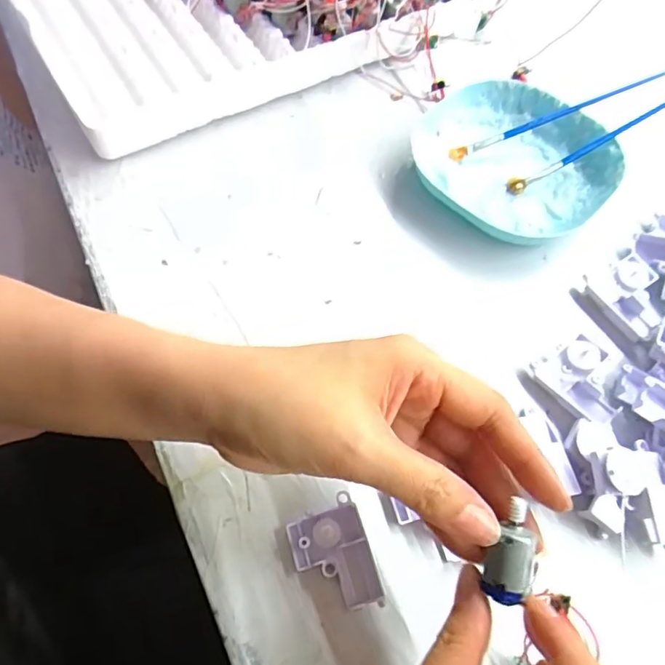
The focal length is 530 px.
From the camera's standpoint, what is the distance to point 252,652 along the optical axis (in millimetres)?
240

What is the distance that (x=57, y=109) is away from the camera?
0.388 m

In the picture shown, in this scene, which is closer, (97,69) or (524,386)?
(524,386)

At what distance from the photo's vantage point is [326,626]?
0.809 feet

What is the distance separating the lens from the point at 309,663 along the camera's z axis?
0.240 meters

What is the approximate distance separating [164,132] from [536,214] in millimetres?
263

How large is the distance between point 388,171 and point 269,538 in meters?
0.258

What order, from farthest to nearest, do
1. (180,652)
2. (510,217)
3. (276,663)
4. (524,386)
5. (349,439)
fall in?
1. (180,652)
2. (510,217)
3. (524,386)
4. (276,663)
5. (349,439)

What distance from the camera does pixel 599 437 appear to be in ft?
0.905

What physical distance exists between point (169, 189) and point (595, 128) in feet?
0.994

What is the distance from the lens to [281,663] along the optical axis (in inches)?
9.42

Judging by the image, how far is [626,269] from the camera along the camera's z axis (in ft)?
1.110

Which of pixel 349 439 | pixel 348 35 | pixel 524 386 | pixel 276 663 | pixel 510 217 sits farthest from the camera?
pixel 348 35

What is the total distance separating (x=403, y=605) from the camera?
0.846 feet

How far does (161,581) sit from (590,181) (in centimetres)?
46.8

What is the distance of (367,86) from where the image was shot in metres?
0.420

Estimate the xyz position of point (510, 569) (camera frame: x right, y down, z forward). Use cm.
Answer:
(6.5, 8.6, 19.3)

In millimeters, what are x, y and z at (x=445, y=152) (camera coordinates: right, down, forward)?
(81, -130, 384)

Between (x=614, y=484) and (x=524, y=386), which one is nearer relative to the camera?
(x=614, y=484)

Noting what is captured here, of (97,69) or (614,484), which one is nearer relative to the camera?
(614,484)

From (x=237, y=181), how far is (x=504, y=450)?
252 mm

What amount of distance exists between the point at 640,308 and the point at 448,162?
0.524 ft

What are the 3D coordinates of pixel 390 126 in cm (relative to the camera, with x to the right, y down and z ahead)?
(4.3, -15.5, 40.0)
